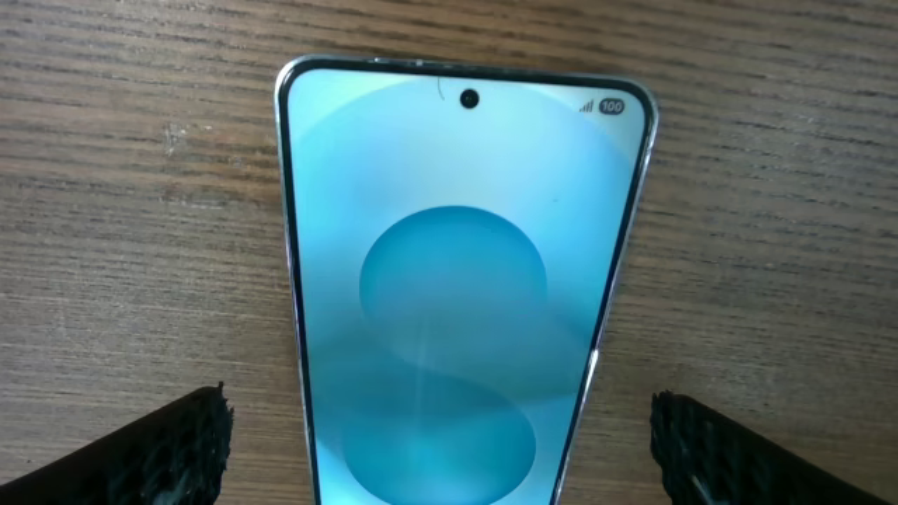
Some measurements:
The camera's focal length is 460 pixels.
The move that takes the tool tip to the phone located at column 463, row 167, in its own frame, is 0.4 cm to the right, 4.8 cm up and 1.8 cm forward.
